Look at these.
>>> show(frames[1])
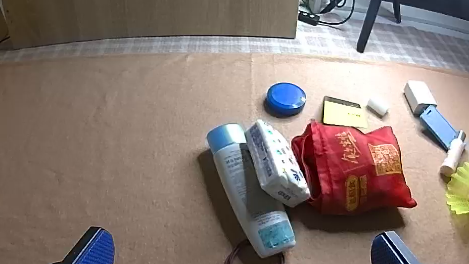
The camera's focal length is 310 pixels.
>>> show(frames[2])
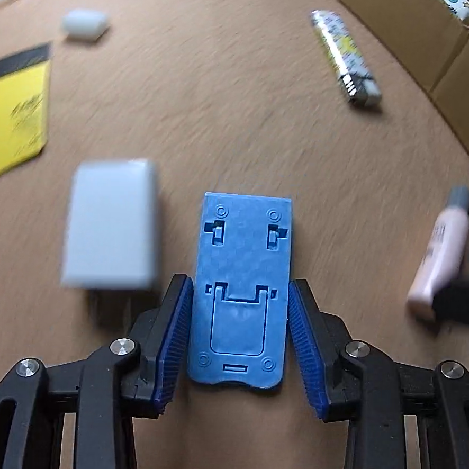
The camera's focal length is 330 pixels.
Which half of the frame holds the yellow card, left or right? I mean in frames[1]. right
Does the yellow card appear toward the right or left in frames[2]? left
